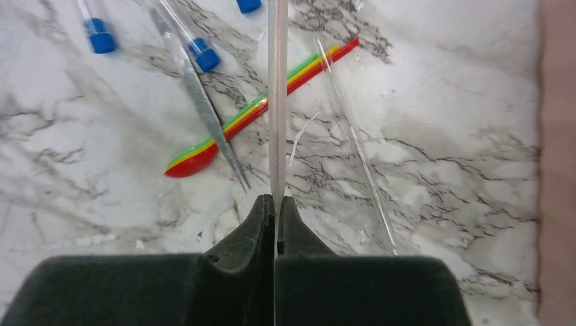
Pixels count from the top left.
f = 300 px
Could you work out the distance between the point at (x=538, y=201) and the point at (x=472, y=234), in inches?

1.9 inches.

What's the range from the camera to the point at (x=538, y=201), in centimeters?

19.6 centimeters.

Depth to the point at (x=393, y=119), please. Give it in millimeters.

185 millimeters.

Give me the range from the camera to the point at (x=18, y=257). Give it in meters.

0.219 meters.

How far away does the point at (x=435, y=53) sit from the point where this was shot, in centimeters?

17.4 centimeters.

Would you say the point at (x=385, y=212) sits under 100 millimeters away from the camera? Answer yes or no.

No.

